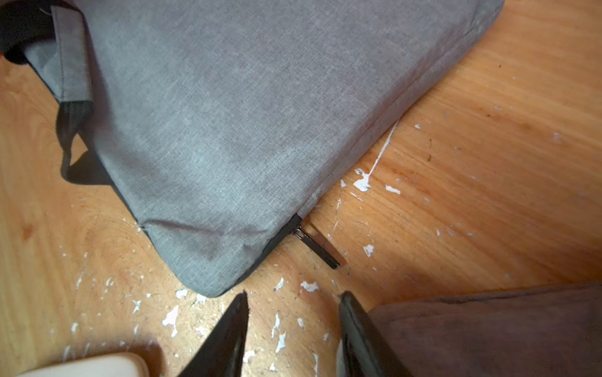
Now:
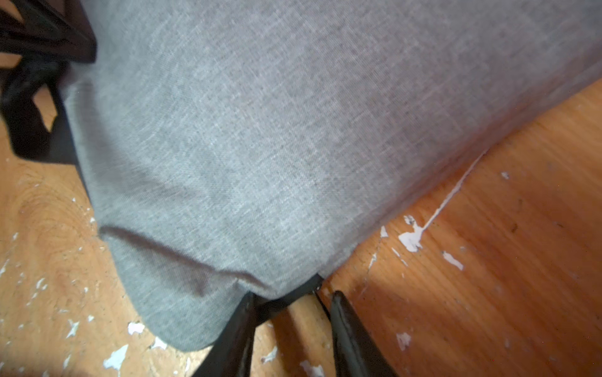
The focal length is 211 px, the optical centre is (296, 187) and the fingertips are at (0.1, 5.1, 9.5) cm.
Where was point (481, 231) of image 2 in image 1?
[408, 166]
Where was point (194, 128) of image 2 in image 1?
[203, 142]
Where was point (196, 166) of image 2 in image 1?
[204, 166]
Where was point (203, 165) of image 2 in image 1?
[210, 164]
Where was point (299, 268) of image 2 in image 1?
[284, 209]
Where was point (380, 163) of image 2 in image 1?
[324, 134]
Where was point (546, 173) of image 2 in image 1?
[444, 118]
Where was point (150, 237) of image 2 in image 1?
[177, 221]
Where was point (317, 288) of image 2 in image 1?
[300, 226]
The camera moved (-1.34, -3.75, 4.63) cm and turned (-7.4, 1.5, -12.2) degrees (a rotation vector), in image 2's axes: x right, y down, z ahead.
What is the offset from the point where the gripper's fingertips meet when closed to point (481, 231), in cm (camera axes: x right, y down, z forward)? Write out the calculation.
Same point in image 1: (408, 166)
Lens distortion: small
Without the rotation = (408, 166) rotated by (7.4, -1.5, 12.2) degrees = (407, 163)
Shift in x = 407 - 481 = -74 px
Pixels from centre = 407 - 296 = 111 px
Depth = (focal length * move right - pixels from centre * move ahead) / shift = (211 * (-1.34) - 111 * 4.63) / (-74) = (-282.74 - 513.93) / (-74) = -796.67 / (-74) = 10.8 cm
Right of the camera ~ 9.5 cm
Down from the camera ~ 2.1 cm
From the fingertips = (right, down, depth) - fingertips = (9.5, 2.1, 10.8) - (0.1, 5.1, 9.5) = (9.4, -3.0, 1.3) cm
Between the fingers? no
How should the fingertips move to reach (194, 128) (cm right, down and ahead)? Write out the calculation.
Same point in image 1: (203, 142)
Lens distortion: small
Without the rotation = (203, 142) rotated by (7.4, -1.5, 12.2) degrees = (207, 91)
Shift in y = 91 - 128 = -37 px
Pixels from centre = 91 - 187 = -96 px
Depth = (focal length * move down - pixels from centre * move ahead) / shift = (211 * (-3.75) - (-96) * 4.63) / (-37) = (-791.25 - (-444.48)) / (-37) = -346.77 / (-37) = 9.4 cm
Right of the camera ~ -4.5 cm
Down from the camera ~ -2.4 cm
From the fingertips = (right, down, depth) - fingertips = (-4.5, -2.4, 9.4) - (0.1, 5.1, 9.5) = (-4.6, -7.5, -0.1) cm
Between the fingers? no
